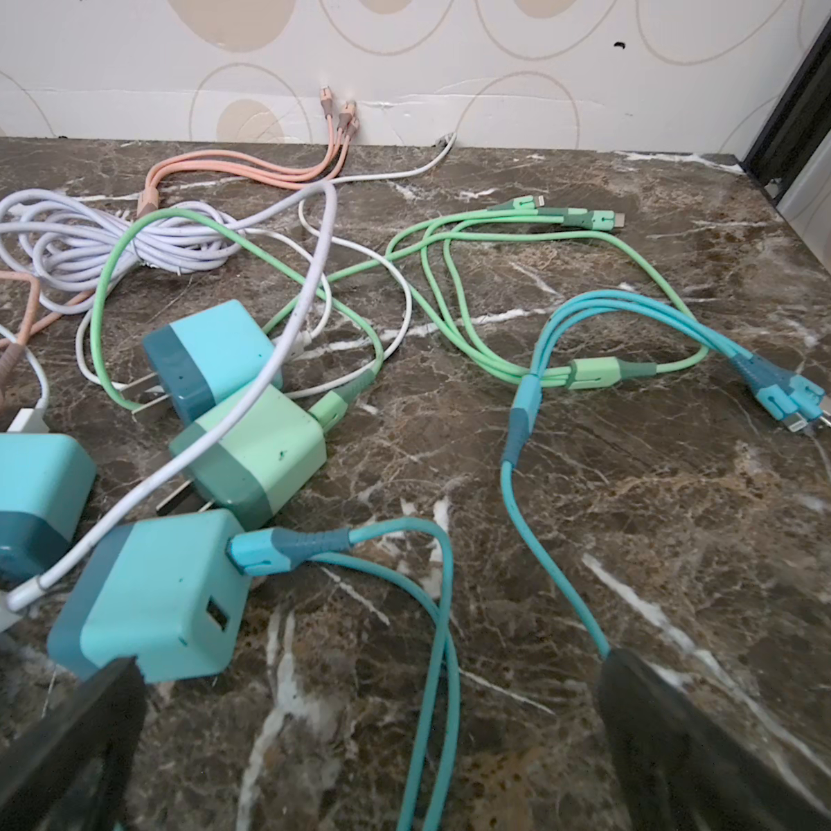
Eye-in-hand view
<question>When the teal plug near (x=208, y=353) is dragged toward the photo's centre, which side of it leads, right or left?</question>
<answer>right</answer>
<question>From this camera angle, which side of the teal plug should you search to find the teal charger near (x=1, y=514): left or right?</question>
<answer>left</answer>
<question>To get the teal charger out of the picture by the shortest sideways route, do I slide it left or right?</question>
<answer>left</answer>
